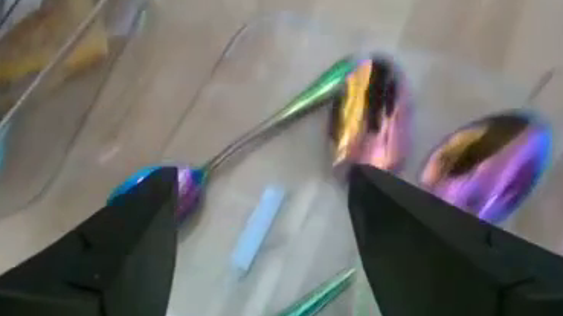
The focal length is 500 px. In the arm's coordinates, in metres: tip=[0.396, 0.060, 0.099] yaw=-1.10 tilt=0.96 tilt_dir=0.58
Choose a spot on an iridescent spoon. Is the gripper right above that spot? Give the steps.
Iridescent spoon: at (487, 164)
Spot straight below the gripper: (281, 291)
Gap right in the image ~ 0.087 m
Gap up in the image ~ 0.042 m
Image right, in the arm's axes = (cos(yaw), sin(yaw)) = (cos(-1.10), sin(-1.10)) = (0.454, -0.891)
Image up, in the arm's axes = (-sin(yaw), cos(yaw)) = (0.891, 0.454)
Move = gap right * image right + gap up * image up = 0.087 * (0.454, -0.891) + 0.042 * (0.891, 0.454) = (0.077, -0.058) m
New position = tip + move = (0.396, 0.060) + (0.077, -0.058) = (0.473, 0.002) m
Distance to move = sqrt(0.077**2 + (-0.058)**2) = 0.096 m
Lined up (within 0.02 m)? 0.096 >= 0.02, so no
